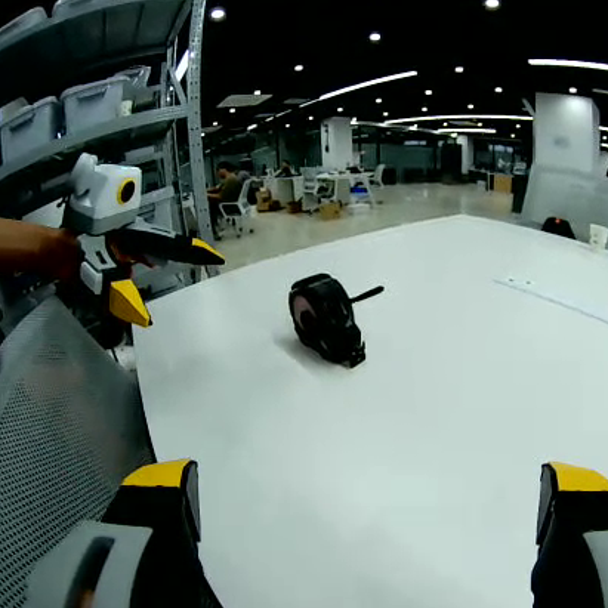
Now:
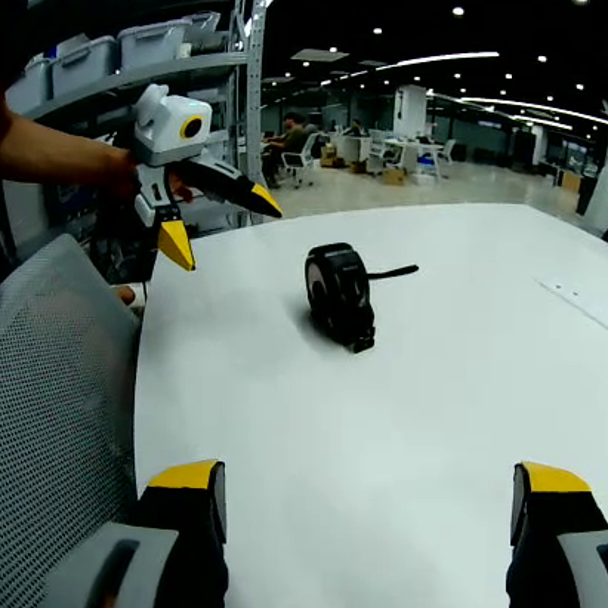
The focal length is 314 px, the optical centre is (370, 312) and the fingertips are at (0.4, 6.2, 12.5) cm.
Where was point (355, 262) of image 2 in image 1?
[337, 288]
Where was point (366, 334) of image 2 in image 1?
[357, 350]
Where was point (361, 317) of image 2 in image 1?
[350, 336]
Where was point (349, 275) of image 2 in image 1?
[335, 300]
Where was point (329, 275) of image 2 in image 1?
[317, 303]
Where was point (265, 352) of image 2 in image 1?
[268, 382]
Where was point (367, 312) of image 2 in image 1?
[355, 331]
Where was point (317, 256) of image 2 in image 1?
[300, 289]
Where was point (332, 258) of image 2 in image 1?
[315, 287]
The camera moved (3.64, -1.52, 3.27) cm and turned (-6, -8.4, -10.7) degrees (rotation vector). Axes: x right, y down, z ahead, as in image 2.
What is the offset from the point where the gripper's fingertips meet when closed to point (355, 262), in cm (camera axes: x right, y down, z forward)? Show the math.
Same point in image 1: (337, 288)
Lens distortion: small
With the camera's turn undone = (337, 288) rotated by (6, 8.4, 10.7) degrees = (391, 253)
Disparity in x = 391 − 355 = 36 px
Pixels from centre = 391 − 370 = 21 px
Depth = (focal length × move right − pixels from centre × move ahead) / disparity = (314 × 3.64 − 21 × 3.27) / 36 = (1142.96 − 68.67) / 36 = 1074.29 / 36 = 29.8 cm
Right of the camera = (x − centre x) × depth / focal length = (355 − 370) × 29.8 / 314 = -1.4 cm
Down from the camera = (y − centre y) × depth / focal length = (262 − 312) × 29.8 / 314 = -4.7 cm
Offset = (right, down, depth) − fingertips = (-1.4, -4.7, 29.8) − (0.4, 6.2, 12.5) = (-1.8, -10.9, 17.3) cm
Is that point where the fingertips would close? no
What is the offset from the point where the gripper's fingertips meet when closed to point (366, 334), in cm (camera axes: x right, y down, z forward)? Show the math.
Same point in image 1: (357, 350)
Lens distortion: small
With the camera's turn undone = (357, 350) rotated by (6, 8.4, 10.7) degrees = (399, 318)
Disparity in x = 399 − 366 = 33 px
Pixels from centre = 399 − 370 = 29 px
Depth = (focal length × move right − pixels from centre × move ahead) / disparity = (314 × 3.64 − 29 × 3.27) / 33 = (1142.96 − 94.83) / 33 = 1048.13 / 33 = 31.8 cm
Right of the camera = (x − centre x) × depth / focal length = (366 − 370) × 31.8 / 314 = -0.4 cm
Down from the camera = (y − centre y) × depth / focal length = (334 − 312) × 31.8 / 314 = 2.2 cm
Offset = (right, down, depth) − fingertips = (-0.4, 2.2, 31.8) − (0.4, 6.2, 12.5) = (-0.8, -4.0, 19.3) cm
Is that point where the fingertips would close? no
